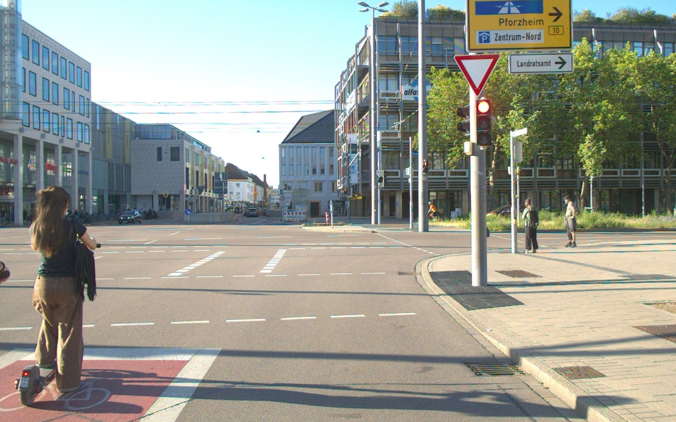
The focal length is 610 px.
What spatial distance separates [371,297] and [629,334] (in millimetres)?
4197

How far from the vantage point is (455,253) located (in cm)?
1885

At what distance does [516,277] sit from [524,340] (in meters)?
5.81

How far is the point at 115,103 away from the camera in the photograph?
109 feet

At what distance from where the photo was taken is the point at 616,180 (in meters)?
68.4

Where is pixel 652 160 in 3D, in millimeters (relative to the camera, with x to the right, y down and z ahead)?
(36480, -5547, 70433)

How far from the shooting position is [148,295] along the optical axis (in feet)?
32.9

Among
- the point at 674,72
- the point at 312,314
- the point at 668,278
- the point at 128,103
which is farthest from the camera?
the point at 674,72

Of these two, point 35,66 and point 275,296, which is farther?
point 35,66

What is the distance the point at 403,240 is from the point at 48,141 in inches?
2437

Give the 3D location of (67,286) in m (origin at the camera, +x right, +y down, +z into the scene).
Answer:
(-2.13, 0.57, 4.89)

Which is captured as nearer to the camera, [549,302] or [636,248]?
[549,302]

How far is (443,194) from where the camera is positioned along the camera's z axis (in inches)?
2976

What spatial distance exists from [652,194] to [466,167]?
22.2 metres

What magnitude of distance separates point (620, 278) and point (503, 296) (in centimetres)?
323

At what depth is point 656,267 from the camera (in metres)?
13.3

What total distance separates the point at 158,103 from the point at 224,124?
3.70 metres

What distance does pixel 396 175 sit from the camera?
2624 inches

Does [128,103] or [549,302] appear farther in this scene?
[128,103]

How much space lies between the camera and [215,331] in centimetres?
734

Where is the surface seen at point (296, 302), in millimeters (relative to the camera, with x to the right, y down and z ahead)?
(-632, 1332, 9398)

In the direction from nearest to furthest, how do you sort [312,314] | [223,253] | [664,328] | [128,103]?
[664,328]
[312,314]
[223,253]
[128,103]

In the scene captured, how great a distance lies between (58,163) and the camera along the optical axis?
7600 cm
